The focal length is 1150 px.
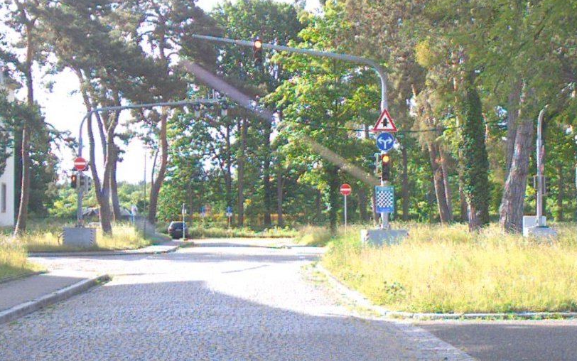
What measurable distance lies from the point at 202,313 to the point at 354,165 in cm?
5385

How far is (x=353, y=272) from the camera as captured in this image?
2843cm

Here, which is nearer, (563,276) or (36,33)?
(563,276)

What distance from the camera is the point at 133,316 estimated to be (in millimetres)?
18090

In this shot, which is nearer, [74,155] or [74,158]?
[74,158]

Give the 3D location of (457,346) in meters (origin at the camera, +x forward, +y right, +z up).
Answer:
(14.29, 2.11, -1.97)

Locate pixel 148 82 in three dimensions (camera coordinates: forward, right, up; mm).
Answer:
(59096, -7221, 4803)

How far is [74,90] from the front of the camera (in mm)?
55413

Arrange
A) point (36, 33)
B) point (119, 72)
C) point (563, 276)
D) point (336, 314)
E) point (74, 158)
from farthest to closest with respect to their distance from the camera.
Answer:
1. point (36, 33)
2. point (119, 72)
3. point (74, 158)
4. point (563, 276)
5. point (336, 314)

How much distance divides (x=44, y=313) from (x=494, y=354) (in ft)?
29.6

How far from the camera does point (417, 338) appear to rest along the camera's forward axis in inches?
607

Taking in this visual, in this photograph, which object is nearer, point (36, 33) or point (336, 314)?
point (336, 314)

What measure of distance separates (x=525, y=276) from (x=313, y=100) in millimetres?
47294

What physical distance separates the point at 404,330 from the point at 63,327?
16.2ft

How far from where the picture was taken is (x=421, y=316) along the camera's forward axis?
18.9m

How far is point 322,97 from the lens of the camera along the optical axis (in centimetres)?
6877

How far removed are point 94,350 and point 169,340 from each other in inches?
45.7

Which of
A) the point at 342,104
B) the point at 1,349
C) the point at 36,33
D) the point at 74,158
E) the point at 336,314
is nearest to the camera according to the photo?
the point at 1,349

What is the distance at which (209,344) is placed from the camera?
13.8 metres

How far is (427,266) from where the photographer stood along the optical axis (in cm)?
2206

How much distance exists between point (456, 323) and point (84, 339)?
5.69 m

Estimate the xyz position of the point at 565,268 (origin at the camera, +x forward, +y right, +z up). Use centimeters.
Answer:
(2078, 501, -153)

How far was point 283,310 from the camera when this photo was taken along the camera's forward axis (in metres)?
19.0
